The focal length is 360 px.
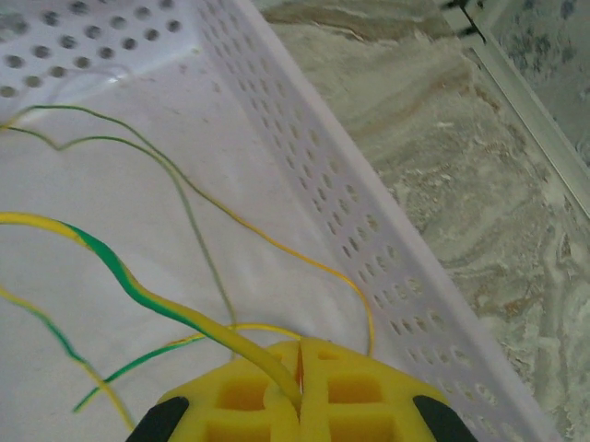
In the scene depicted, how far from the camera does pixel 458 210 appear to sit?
0.722 ft

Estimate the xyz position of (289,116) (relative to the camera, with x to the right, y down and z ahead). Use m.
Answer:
(-0.003, -0.050, 0.170)

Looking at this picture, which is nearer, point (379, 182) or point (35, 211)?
point (379, 182)

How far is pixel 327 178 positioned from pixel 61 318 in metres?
0.157

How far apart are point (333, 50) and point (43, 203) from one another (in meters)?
0.210

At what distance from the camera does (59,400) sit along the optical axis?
6.92 inches

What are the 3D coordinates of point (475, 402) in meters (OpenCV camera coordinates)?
(0.069, 0.070, 0.137)

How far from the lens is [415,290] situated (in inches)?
5.49

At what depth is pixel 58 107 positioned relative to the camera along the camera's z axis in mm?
221

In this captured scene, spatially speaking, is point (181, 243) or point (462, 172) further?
point (462, 172)

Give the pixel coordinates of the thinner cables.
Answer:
(277, 244)

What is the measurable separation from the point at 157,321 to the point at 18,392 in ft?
0.236

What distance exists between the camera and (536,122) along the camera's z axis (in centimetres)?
26.5

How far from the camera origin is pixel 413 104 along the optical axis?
0.243 m

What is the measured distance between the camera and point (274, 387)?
7.1 cm

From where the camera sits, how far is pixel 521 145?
0.236 m

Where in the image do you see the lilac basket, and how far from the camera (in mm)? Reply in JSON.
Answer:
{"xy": [313, 183], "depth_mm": 185}

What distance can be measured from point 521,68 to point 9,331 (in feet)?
1.344

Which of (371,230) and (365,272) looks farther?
(365,272)
